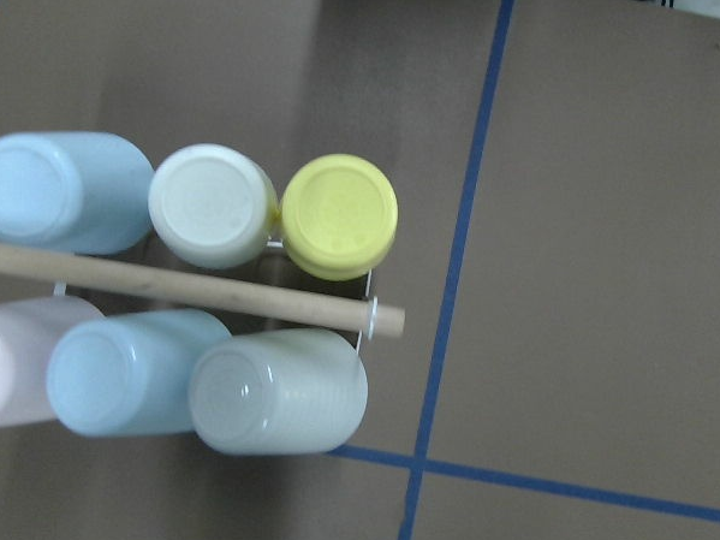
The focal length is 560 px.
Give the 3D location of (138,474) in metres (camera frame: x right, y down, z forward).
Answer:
(-0.166, 0.153, 0.418)

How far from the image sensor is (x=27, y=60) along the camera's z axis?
432 mm

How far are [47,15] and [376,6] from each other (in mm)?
260

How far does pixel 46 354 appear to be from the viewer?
28.2 centimetres

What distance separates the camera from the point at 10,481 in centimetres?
41.3

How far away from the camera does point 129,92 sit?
433 mm

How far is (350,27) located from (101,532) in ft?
1.418

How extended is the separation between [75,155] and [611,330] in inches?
15.41

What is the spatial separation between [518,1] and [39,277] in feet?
1.326

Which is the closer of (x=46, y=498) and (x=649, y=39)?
(x=46, y=498)

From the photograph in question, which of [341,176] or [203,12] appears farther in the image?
[203,12]

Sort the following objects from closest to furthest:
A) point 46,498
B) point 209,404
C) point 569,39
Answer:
1. point 209,404
2. point 46,498
3. point 569,39

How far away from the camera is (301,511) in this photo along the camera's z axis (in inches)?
16.60

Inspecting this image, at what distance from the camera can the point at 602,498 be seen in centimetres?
43.1

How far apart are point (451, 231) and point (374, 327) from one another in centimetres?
20.2

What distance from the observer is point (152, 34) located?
1.433 feet

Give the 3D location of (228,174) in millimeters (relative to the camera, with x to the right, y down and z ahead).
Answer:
(-64, -47, 272)

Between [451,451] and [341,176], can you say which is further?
[451,451]

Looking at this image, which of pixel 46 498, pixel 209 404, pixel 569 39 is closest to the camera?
pixel 209 404

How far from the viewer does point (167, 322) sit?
30.2cm

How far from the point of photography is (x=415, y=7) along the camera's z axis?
44.7cm

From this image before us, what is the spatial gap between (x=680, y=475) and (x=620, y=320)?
0.129m

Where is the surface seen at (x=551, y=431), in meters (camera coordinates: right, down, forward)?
(0.148, 0.125, 0.432)
